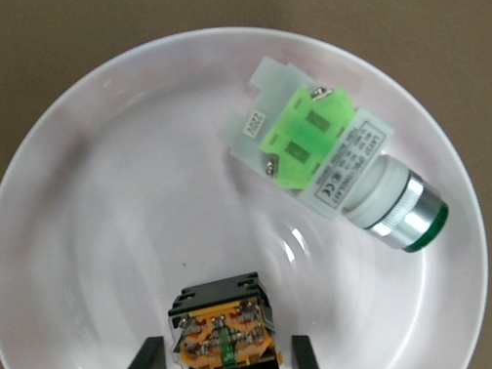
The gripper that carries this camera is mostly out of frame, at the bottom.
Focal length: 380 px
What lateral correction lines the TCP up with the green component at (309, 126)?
2.9cm to the right, approximately.
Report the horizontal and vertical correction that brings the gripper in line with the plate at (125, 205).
Adjust 4.0cm to the left and 6.5cm up.
